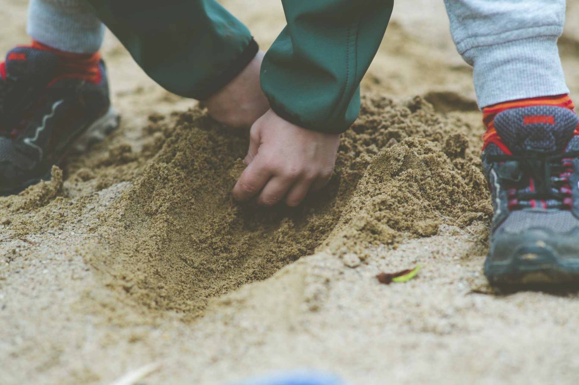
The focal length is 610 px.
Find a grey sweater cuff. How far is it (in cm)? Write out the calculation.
Pixel: (517, 70)
Endpoints: (473, 74), (560, 66)
Size in pixels = √((560 − 473)² + (74 − 66)²) = 87 px
Actual size ≈ 7.0 cm
Depth = focal length × actual size ÷ size in pixels = 610 × 7.0 ÷ 87 = 49.1 cm
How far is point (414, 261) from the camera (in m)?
0.493
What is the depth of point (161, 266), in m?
0.526
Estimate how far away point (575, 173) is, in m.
0.492
